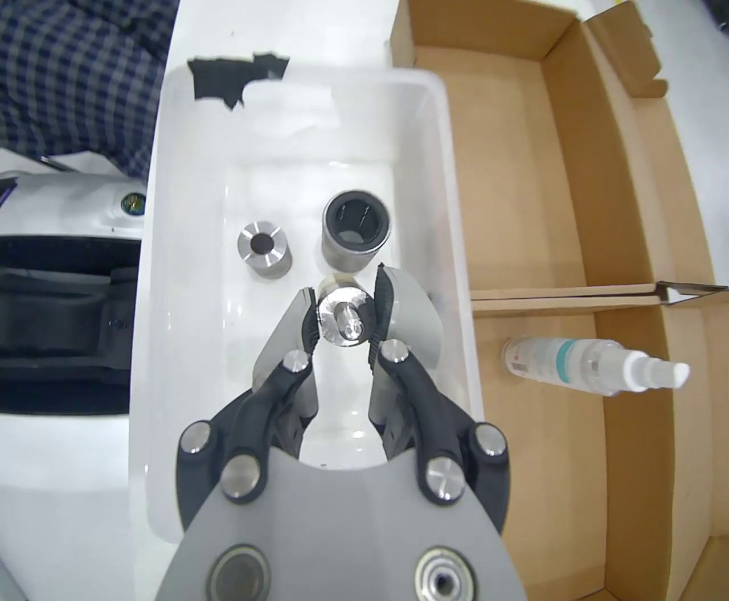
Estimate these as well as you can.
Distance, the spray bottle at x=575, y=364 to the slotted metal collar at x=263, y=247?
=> Approx. 9.7 in.
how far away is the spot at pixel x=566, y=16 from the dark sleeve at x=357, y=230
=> Approx. 13.6 in.
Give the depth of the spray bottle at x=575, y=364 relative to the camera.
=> Approx. 7.3 in.
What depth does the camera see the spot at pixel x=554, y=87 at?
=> Approx. 12.1 in.
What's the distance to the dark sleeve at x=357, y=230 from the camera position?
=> Approx. 9.2 in.
